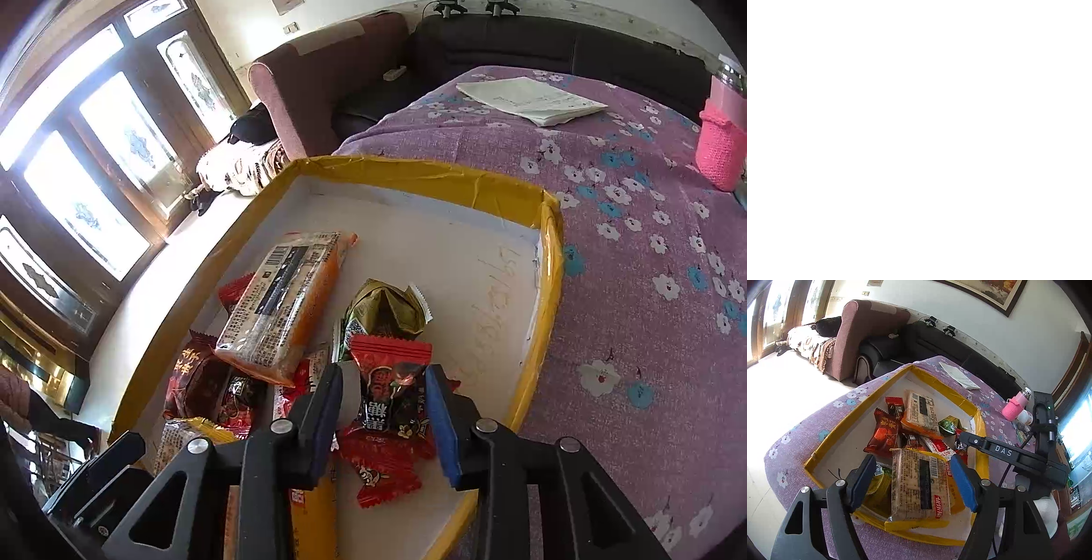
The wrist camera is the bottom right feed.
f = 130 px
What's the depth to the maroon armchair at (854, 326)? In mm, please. 863 mm
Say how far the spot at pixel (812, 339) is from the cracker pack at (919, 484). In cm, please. 188.4 cm
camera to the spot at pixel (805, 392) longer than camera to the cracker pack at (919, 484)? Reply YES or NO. YES
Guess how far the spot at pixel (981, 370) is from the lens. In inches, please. 52.0 in
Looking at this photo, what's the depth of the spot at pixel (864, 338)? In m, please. 1.065 m
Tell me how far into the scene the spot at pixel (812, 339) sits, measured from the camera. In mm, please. 1042 mm
